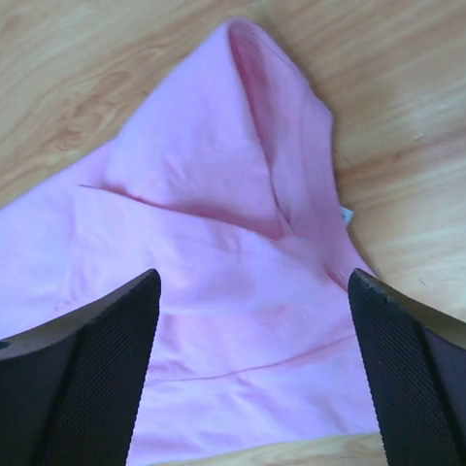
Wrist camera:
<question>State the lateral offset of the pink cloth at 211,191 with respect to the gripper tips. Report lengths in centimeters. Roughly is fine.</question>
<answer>3 cm to the left.</answer>
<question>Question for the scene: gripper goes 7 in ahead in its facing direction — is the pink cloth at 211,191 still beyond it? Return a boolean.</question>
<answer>False</answer>
